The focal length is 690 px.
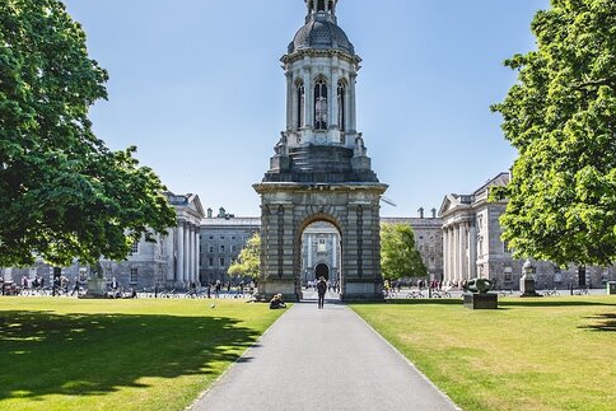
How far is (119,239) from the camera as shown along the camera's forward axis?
72.7 ft

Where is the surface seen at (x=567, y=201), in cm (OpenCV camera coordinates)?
(754, -11, 2008)

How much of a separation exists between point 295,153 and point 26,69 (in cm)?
2979

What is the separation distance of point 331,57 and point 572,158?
1296 inches

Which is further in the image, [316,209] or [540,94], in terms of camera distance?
[316,209]

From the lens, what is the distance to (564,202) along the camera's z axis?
66.0 feet

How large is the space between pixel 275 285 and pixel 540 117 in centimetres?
2697

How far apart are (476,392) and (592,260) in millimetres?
13614

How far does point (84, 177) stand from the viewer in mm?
20348

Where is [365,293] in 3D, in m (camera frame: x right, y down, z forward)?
(3.99, 6.02, 47.80)

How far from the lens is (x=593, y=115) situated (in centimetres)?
1981

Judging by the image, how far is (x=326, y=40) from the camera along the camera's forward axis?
51897 millimetres

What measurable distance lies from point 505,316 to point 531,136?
30.6ft

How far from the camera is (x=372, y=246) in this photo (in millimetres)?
48494

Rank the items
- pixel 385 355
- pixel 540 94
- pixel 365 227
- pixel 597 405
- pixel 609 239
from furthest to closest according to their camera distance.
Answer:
pixel 365 227 > pixel 540 94 > pixel 609 239 > pixel 385 355 > pixel 597 405

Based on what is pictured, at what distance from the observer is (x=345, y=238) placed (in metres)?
48.5

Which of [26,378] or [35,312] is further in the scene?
[35,312]

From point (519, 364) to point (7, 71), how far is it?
15.8 metres

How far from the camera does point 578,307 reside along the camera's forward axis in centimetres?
3709

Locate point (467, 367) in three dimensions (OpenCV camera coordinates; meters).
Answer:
(3.24, 3.27, 14.08)

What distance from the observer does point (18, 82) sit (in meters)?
20.2

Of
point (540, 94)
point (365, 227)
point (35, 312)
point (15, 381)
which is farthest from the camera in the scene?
point (365, 227)

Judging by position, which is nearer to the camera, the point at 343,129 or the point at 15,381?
the point at 15,381
